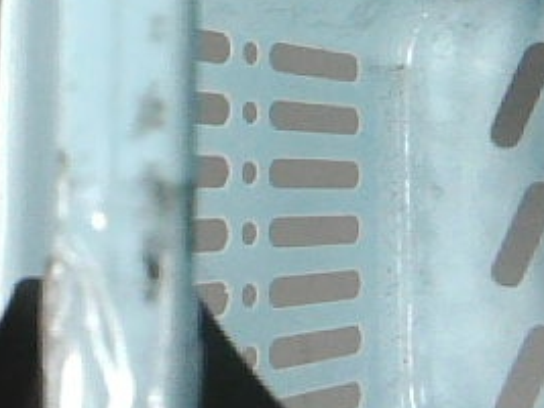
Is the point at [157, 158] out past 4.3 centimetres from the camera? True or false?
true

Is the point at [530, 139] out past 44 centimetres from the camera? True or false?
false

Is the point at [13, 211] out past 10 centimetres from the camera? True or false?
true

Is the point at [487, 135] out past 10 centimetres from the camera? True or false?
true

